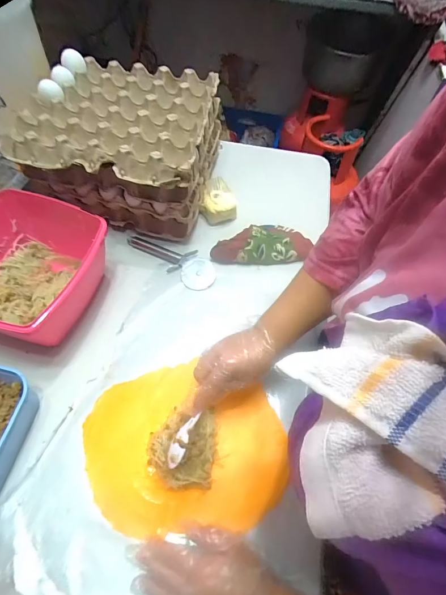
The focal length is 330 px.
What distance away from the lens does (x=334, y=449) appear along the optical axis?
0.16 m

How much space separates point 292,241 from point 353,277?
25.7 cm

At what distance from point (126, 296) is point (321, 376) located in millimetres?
459

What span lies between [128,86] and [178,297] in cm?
37.2

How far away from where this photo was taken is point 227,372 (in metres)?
0.39

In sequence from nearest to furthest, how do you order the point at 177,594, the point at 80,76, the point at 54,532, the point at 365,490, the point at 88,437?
the point at 365,490, the point at 177,594, the point at 54,532, the point at 88,437, the point at 80,76

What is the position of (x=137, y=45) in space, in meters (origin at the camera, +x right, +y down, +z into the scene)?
(-0.377, -1.113, 1.475)

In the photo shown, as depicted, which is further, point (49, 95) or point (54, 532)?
point (49, 95)

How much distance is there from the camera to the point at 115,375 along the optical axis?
50.3 centimetres

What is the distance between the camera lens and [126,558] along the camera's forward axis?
377mm

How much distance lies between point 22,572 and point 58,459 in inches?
4.57

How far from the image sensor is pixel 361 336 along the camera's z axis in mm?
196

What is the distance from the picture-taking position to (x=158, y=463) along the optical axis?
16.39 inches

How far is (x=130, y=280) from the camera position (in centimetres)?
58.9

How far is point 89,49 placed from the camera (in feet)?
5.11

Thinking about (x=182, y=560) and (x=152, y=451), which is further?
(x=152, y=451)

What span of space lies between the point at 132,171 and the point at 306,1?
36.88 inches

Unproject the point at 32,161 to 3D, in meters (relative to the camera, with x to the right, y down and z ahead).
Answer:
(-0.288, -0.204, 0.498)

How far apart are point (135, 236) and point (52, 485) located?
0.42 metres

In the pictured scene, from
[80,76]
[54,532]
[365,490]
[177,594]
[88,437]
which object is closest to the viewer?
[365,490]

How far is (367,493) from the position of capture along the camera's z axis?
146 millimetres

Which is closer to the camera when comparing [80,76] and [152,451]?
[152,451]

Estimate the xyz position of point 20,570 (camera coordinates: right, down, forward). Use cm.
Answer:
(-22.9, 30.9, 36.4)
